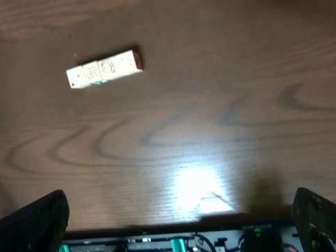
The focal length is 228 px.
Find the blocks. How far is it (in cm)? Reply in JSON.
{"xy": [105, 69], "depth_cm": 35.3}
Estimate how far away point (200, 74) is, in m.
0.353
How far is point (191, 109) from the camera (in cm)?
36.5
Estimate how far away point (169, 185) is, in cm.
39.3
